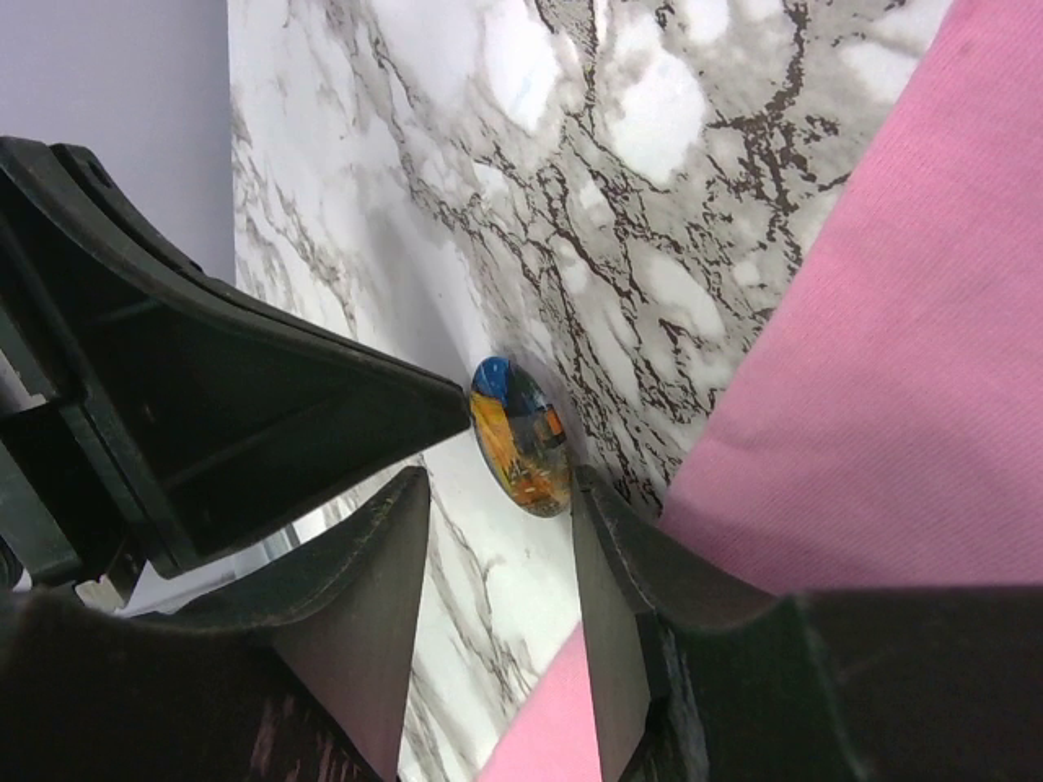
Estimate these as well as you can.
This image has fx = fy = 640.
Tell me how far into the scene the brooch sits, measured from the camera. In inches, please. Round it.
6 in

